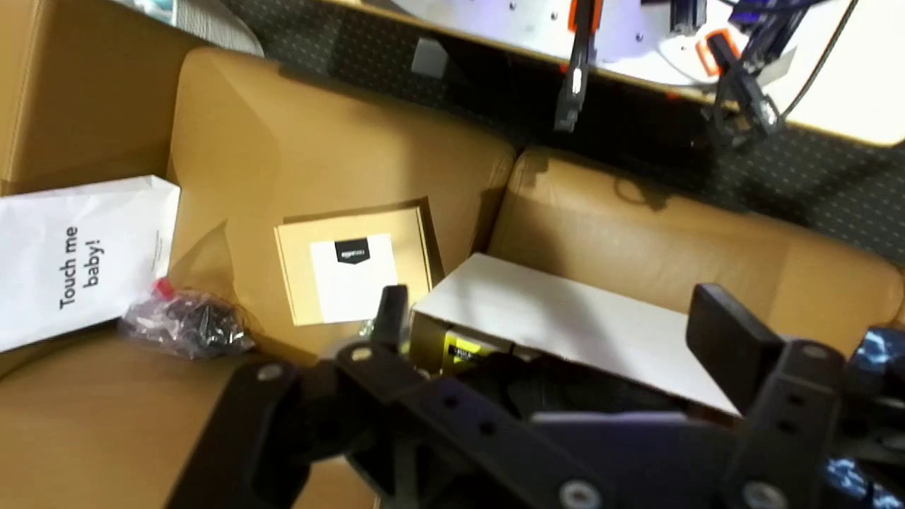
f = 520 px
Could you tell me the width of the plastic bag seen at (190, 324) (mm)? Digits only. 112
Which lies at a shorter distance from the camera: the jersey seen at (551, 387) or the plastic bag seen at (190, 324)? jersey
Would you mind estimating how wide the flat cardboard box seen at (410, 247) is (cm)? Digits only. 17.3
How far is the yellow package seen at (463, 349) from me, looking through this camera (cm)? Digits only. 76.5
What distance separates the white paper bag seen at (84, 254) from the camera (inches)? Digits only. 30.8
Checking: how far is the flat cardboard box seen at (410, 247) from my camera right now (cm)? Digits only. 78.7
